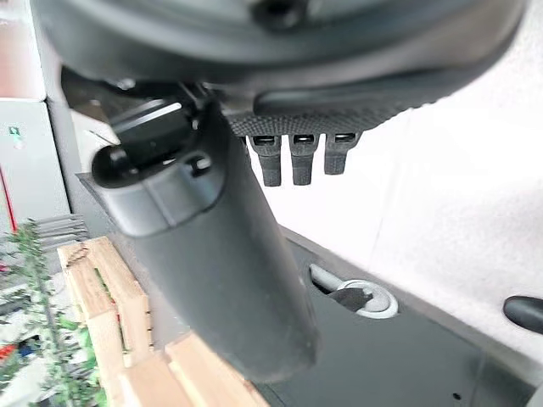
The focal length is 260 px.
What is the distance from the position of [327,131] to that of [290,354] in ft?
0.24

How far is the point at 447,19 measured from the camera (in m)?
0.04

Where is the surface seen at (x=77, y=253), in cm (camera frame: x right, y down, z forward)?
(-64.0, 14.0, 86.1)

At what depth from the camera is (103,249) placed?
0.89 meters

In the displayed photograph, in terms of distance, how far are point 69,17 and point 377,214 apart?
60.6cm

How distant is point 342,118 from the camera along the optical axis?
0.07 m

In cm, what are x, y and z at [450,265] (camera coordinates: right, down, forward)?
(35.6, 10.5, 49.8)

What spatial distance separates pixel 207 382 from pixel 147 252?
428 mm

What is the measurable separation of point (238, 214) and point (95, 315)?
797mm

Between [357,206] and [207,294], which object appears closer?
[207,294]

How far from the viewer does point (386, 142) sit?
0.54m

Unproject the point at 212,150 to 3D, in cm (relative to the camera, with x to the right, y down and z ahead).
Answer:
(-1.2, -1.3, 5.4)

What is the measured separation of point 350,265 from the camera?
656 millimetres

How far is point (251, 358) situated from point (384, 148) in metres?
0.56

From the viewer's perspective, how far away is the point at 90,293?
724 millimetres

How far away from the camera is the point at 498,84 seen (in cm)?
39.5

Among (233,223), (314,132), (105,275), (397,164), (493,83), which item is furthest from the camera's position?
(105,275)

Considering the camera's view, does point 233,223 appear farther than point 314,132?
No

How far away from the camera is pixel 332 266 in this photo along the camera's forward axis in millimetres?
691

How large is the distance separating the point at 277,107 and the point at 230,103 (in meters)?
0.01

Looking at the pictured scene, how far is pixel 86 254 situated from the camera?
861 millimetres

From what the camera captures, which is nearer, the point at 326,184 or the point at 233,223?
the point at 233,223

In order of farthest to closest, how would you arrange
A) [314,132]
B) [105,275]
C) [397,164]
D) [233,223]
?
[105,275] > [397,164] > [314,132] > [233,223]
